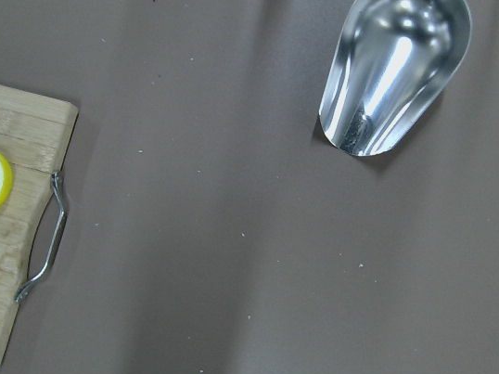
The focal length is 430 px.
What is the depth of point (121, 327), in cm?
36.9
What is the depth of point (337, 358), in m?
0.36
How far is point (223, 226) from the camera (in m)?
0.37
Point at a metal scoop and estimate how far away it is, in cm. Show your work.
Position in the image: (395, 63)
Opposite edges: (336, 49), (447, 84)
Apparent size = √((447 - 336)² + (84 - 49)²) = 116 px
Real size ≈ 9.5 cm
Distance from the camera = focal length × real size / apparent size = 430 × 9.5 / 116 = 35.2 cm
